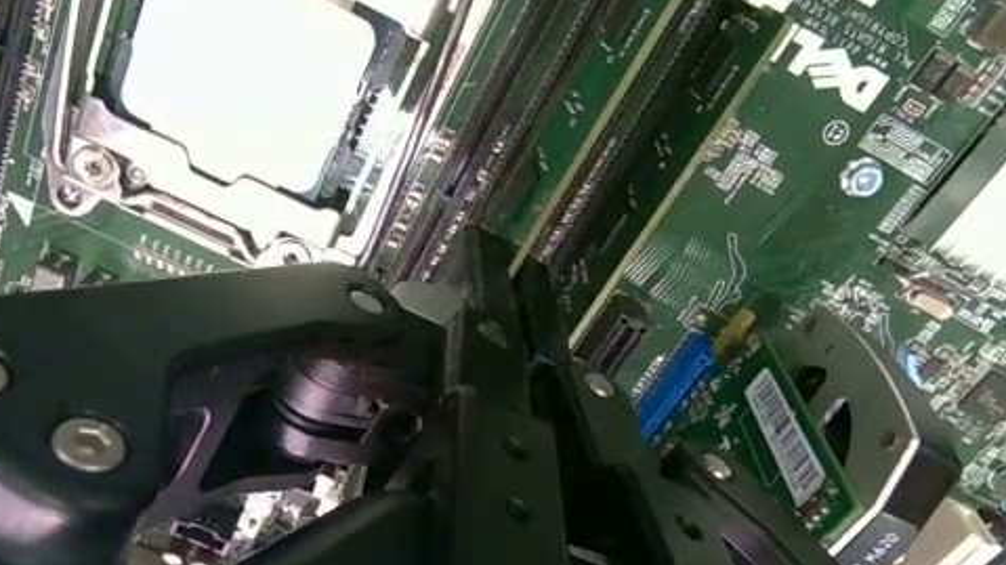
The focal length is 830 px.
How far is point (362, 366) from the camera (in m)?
0.112
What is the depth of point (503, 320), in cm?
12.8
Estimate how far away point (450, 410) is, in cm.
9.8
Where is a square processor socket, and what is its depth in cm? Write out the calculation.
Location: (286, 17)
Opposite edges: (88, 13), (451, 81)
Span in the image = sqrt((451 - 88)^2 + (81 - 13)^2) = 369 px
Real span: about 7.2 cm
Depth = focal length * real span / span in the image = 830 * 7.2 / 369 = 16.2 cm
